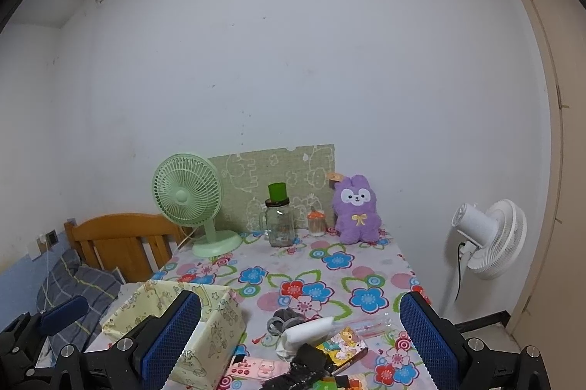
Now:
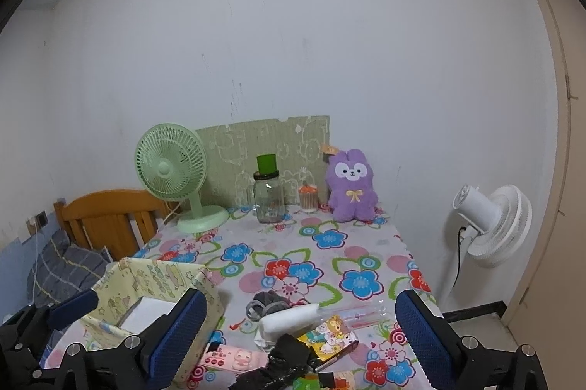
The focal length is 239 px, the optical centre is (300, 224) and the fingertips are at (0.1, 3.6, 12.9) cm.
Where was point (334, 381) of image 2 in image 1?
[348, 382]
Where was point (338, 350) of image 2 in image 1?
[351, 356]
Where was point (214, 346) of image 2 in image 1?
[239, 358]
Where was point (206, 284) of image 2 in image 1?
[232, 303]
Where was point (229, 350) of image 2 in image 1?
[253, 360]
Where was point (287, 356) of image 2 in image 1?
[308, 363]
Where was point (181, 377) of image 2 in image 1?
[211, 386]
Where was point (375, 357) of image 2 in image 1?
[382, 362]
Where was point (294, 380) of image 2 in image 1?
[314, 382]
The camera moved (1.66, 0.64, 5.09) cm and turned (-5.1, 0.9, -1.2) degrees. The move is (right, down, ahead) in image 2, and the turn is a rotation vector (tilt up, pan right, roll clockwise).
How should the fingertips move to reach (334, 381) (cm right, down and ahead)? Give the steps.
Match in image 1: (348, 382)
Lens distortion: too large to triangulate
Depth by eye ≈ 22.8 cm
Right of the camera ≈ 3.9 cm
Down from the camera ≈ 17.9 cm
From the fingertips = (right, down, depth) - fingertips = (3.9, 17.9, 22.8) - (0.1, 3.6, 12.9) = (3.8, 14.3, 9.9) cm
Is that point where the fingertips would close? no
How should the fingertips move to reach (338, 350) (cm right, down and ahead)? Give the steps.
Match in image 1: (351, 356)
Lens distortion: too large to triangulate
Depth by eye ≈ 26.4 cm
Right of the camera ≈ 4.8 cm
Down from the camera ≈ 15.7 cm
From the fingertips = (right, down, depth) - fingertips = (4.8, 15.7, 26.4) - (0.1, 3.6, 12.9) = (4.7, 12.1, 13.5) cm
Is that point where the fingertips would close? no
